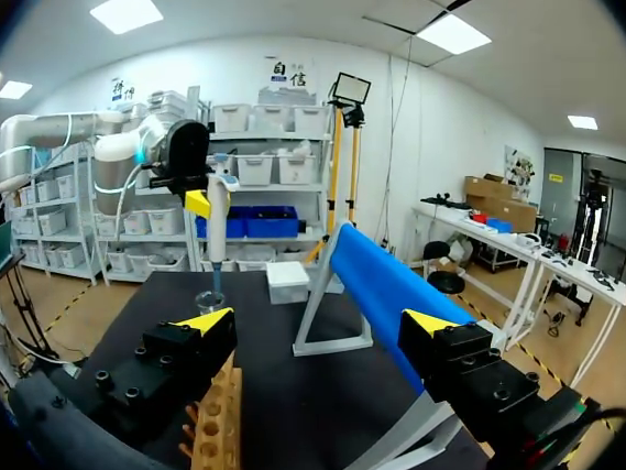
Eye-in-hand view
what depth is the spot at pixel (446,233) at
2.79 m.
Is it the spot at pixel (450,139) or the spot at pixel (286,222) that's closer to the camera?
The spot at pixel (286,222).
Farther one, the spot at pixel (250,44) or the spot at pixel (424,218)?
The spot at pixel (424,218).
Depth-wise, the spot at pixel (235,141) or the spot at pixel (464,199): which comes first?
The spot at pixel (235,141).
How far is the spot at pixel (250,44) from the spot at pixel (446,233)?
3.37 m.
